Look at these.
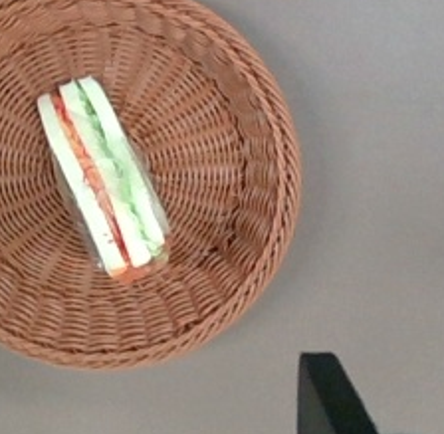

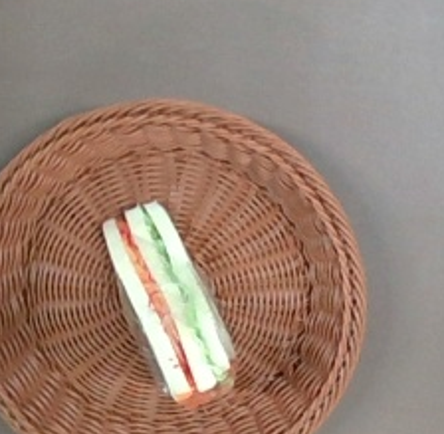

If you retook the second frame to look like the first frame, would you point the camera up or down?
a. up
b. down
b.
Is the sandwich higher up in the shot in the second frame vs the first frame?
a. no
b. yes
a.
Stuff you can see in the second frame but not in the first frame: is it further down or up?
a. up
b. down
a.
